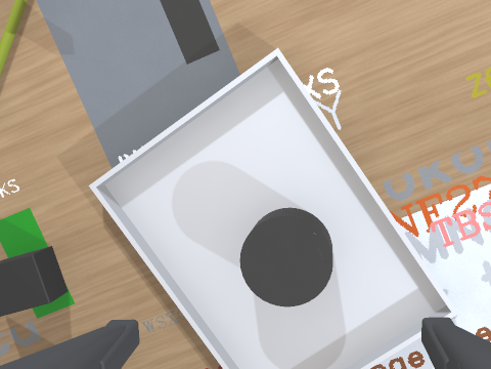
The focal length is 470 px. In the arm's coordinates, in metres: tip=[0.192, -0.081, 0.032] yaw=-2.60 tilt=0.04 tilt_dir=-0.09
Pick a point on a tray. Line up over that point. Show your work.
Tray: pixel (250, 177)
Spot straight below the gripper: (294, 267)
Offset right in the picture ≈ -0.021 m
Offset up in the picture ≈ 0.036 m
Picture right, in the arm's axes = (cos(yaw), sin(yaw)) = (cos(-2.60), sin(-2.60)) = (-0.857, -0.516)
Picture up, in the arm's axes = (-sin(yaw), cos(yaw)) = (0.516, -0.857)
Move = offset right · picture right + offset up · picture up = -0.021 · (-0.857, -0.516) + 0.036 · (0.516, -0.857) = (0.037, -0.020) m
Target = tip + move = (0.192, -0.081) + (0.037, -0.020) = (0.229, -0.101) m
Length of the move = √(0.037² + (-0.020)²) = 0.042 m
Lined up already (within 0.02 m)? 0.042 ≥ 0.02, so no
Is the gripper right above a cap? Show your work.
Cap: pixel (287, 257)
Spot straight below the gripper: (294, 267)
Offset right in the picture ≈ -0.002 m
Offset up in the picture ≈ 0.004 m
Picture right, in the arm's axes = (cos(yaw), sin(yaw)) = (cos(-2.60), sin(-2.60)) = (-0.857, -0.516)
Picture up, in the arm's axes = (-sin(yaw), cos(yaw)) = (0.516, -0.857)
Move = offset right · picture right + offset up · picture up = -0.002 · (-0.857, -0.516) + 0.004 · (0.516, -0.857) = (0.004, -0.002) m
Target = tip + move = (0.192, -0.081) + (0.004, -0.002) = (0.196, -0.083) m
Length of the move = √(0.004² + (-0.002)²) = 0.004 m
Lined up (within 0.02 m)? 0.004 < 0.02, so yes
